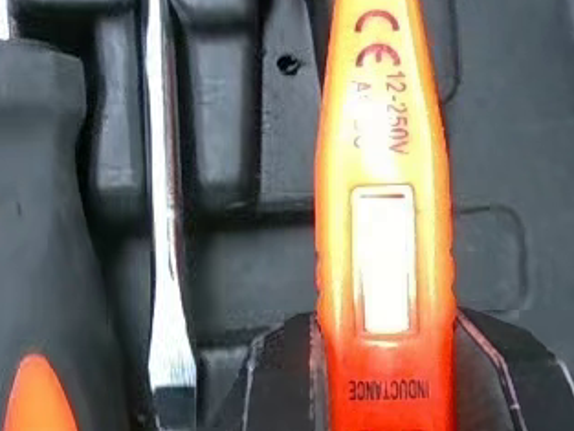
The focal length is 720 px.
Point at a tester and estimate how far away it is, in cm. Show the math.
Position in the image: (382, 118)
Edges: (315, 244), (453, 238)
Apparent span = √((453 − 315)² + (244 − 238)²) = 138 px
Actual span ≈ 1.8 cm
Depth = focal length × actual span ÷ apparent span = 720 × 1.8 ÷ 138 = 9.4 cm
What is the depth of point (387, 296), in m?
0.090
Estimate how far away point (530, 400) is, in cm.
7.1
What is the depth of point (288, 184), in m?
0.123
